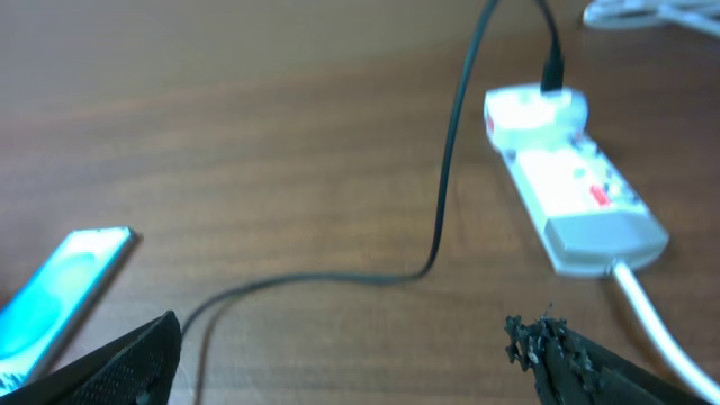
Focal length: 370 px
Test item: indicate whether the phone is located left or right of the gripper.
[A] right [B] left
B
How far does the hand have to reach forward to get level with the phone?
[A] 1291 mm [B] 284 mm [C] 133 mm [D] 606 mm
C
